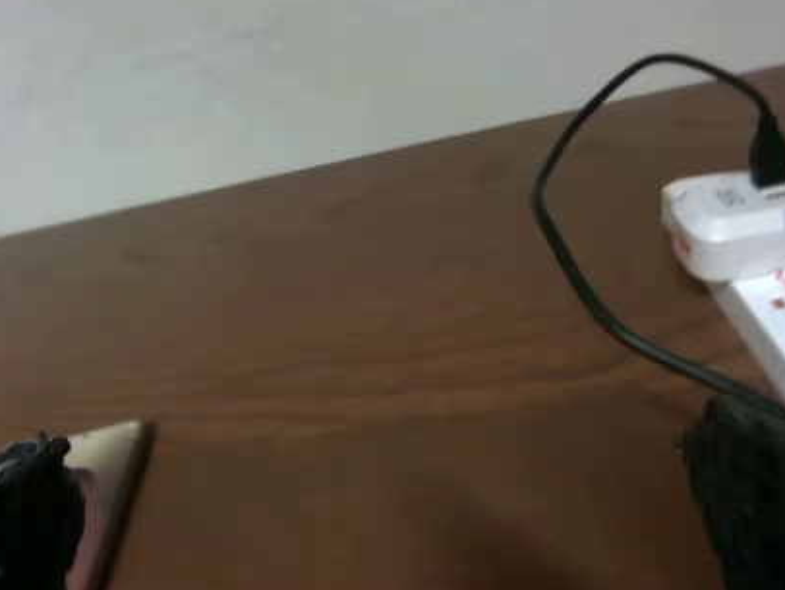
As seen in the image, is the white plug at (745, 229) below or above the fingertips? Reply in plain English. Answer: The white plug at (745, 229) appears above the fingertips in the image.
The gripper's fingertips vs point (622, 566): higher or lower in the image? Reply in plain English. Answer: The gripper's fingertips are higher in the image.
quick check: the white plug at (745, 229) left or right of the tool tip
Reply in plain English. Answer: The white plug at (745, 229) lies to the gripper's right.
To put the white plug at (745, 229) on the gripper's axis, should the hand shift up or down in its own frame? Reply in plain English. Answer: To aim directly at the white plug at (745, 229), the end effector must shift, in its own frame, down.
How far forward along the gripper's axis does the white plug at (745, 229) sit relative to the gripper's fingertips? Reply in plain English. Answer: The white plug at (745, 229) lies ahead of the gripper tips, along the gripper axis, by 0.201m.
